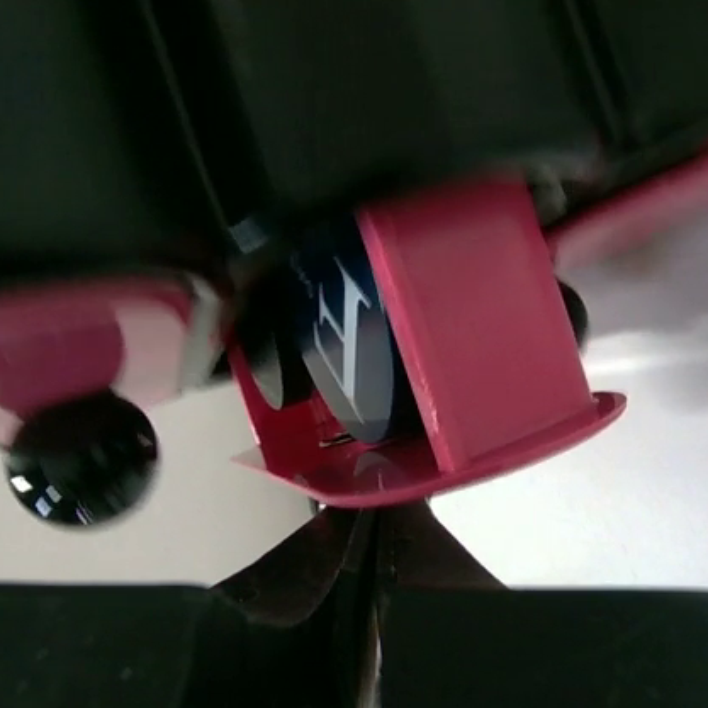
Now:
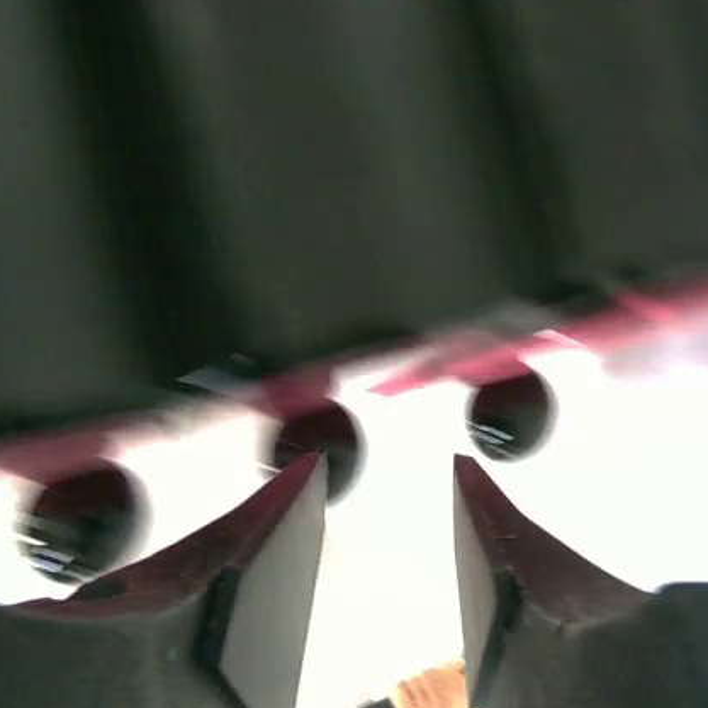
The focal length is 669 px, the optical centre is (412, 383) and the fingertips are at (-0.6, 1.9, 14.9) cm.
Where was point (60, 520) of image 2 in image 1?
[56, 457]
